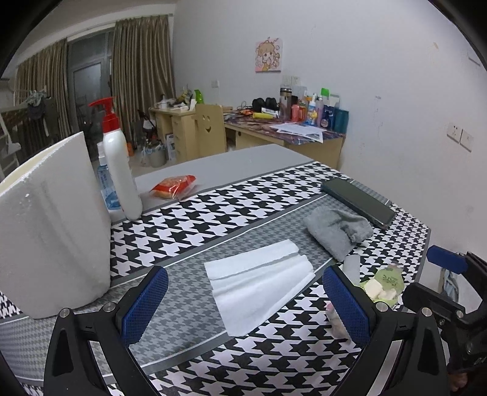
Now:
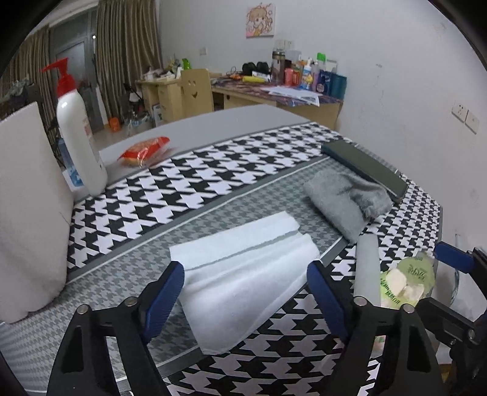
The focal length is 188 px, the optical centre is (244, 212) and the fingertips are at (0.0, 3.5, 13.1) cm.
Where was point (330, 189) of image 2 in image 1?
[323, 222]
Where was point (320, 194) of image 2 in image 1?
[314, 226]
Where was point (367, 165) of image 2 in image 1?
[358, 199]
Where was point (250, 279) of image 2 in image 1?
[263, 285]
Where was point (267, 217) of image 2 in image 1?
[275, 244]
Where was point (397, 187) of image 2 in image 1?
[383, 217]
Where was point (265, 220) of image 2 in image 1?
[274, 245]
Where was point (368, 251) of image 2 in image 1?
[351, 267]
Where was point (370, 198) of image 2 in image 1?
[355, 227]
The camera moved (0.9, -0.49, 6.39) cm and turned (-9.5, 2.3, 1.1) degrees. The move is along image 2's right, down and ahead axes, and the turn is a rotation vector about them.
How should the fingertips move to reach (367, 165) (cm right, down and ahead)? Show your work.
In image 1: (358, 199)
Lens distortion: too large to triangulate
Depth ~ 24.9 cm
Right of the camera ~ 19.8 cm
Down from the camera ~ -7.5 cm
From the fingertips = (right, down, depth) - fingertips = (19.8, -7.5, 24.9) - (0.0, 3.5, 13.1) = (19.8, -11.0, 11.8) cm
Would closing now pinch that exact spot? no
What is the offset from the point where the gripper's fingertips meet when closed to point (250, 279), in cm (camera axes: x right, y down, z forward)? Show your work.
In image 1: (263, 285)
Lens distortion: small
Corrected for the turn = (263, 285) rotated by (9.5, -2.3, -1.1) degrees = (256, 251)
Parallax in y = 251 - 279 = -28 px
Pixels from centre = 251 - 212 = 39 px
Depth = (focal length * move down - pixels from centre * move ahead) / parallax = (188 * (-0.49) - 39 * 6.39) / (-28) = (-92.12 - 249.21) / (-28) = -341.33 / (-28) = 12.2 cm
Right of the camera ~ 0.4 cm
Down from the camera ~ 4.5 cm
From the fingertips = (right, down, depth) - fingertips = (0.4, 4.5, 12.2) - (0.0, 3.5, 13.1) = (0.4, 1.0, -0.9) cm
Would closing now pinch that exact spot? yes
